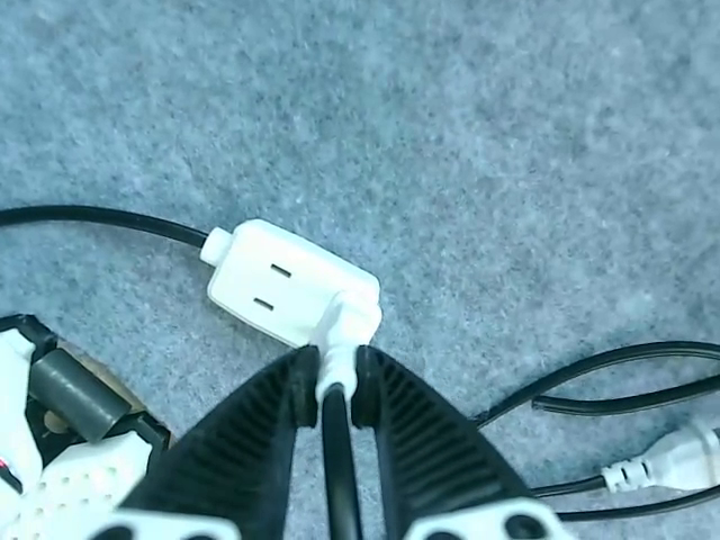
Measure the straight-line distance from pixel 19,114 to pixel 662,356.
(A) 14.1 inches (B) 22.6 inches (C) 8.8 inches
(C)
Measure the straight-line distance from pixel 429,366 to pixel 635,272.
(A) 1.5 inches (B) 2.9 inches
(B)
Measure the straight-line distance from pixel 347,203 to pixel 15,402.
(A) 10.1 inches (B) 4.8 inches
(B)
Can you tell how far pixel 429,366 is from the camera?
(A) 3.2 inches (B) 6.9 inches
(B)
Please tell me the depth of pixel 635,272 as seen from the camera.
(A) 4.6 inches (B) 13.1 inches (C) 9.2 inches (D) 6.5 inches
(D)
Estimate the distance between the camera and pixel 347,203.
(A) 3.0 inches (B) 0.6 inches (C) 1.4 inches (D) 6.5 inches
(D)
What's the depth of pixel 15,402 in this frame?
(A) 6.3 inches (B) 13.2 inches
(A)
Please tell me the depth of pixel 19,114 as seen from the camera.
(A) 6.4 inches (B) 4.0 inches
(A)
